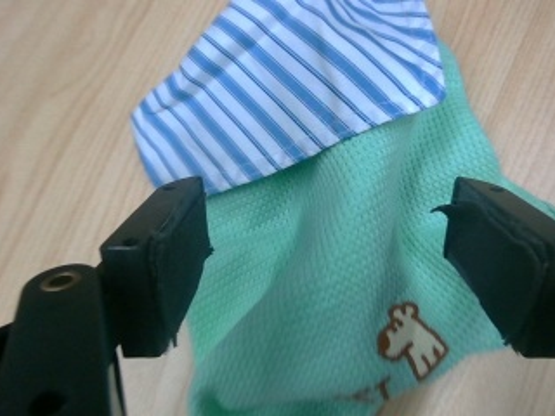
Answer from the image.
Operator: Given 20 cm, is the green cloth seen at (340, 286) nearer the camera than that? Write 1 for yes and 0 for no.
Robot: 1
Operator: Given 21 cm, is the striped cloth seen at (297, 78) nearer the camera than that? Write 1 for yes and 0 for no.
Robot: 1
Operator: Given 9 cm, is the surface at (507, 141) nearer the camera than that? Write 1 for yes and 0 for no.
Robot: 0
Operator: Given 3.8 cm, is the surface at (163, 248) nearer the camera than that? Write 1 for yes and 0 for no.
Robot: 0
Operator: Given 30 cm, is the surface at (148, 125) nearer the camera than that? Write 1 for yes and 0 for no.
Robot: 1
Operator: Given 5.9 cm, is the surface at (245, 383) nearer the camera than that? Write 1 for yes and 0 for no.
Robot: 0
